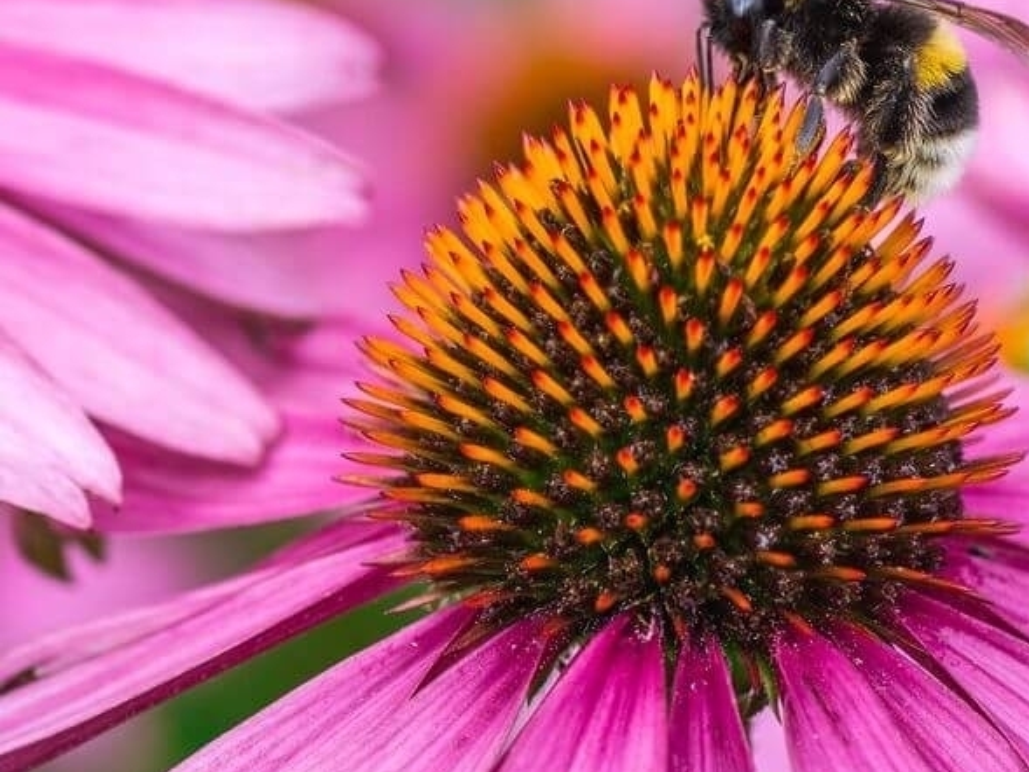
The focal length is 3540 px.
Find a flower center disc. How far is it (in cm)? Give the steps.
Location: (676, 379)
Edges: (357, 400), (991, 364)
Apparent span = sqrt((991 - 357)**2 + (400 - 364)**2) = 635 px
True span ~ 3.1 cm
Distance = focal length * true span / apparent span = 3540 * 3.1 / 635 = 17.3 cm
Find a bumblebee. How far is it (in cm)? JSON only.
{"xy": [862, 51], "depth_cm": 19.3}
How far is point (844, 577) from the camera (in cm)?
16.7
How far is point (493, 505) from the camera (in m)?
0.170
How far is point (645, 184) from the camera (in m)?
0.177
